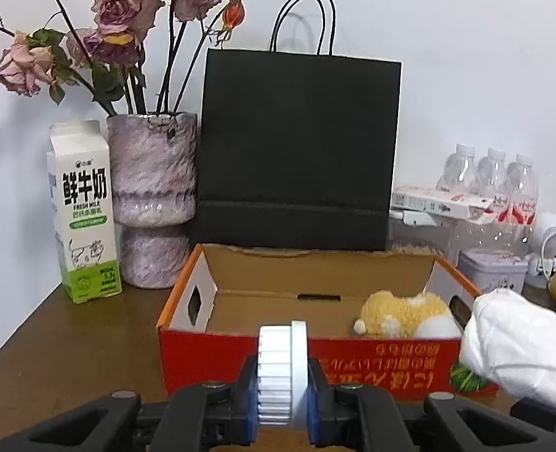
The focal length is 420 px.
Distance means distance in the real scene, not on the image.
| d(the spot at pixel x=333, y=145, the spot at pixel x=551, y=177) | 18.0 inches |
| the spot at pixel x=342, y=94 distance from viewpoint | 19.6 inches |
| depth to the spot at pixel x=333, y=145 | 20.2 inches |
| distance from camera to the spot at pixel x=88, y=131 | 19.0 inches |
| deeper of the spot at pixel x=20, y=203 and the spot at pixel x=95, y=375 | the spot at pixel x=20, y=203 |
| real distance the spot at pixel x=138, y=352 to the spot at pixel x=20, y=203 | 16.3 inches |
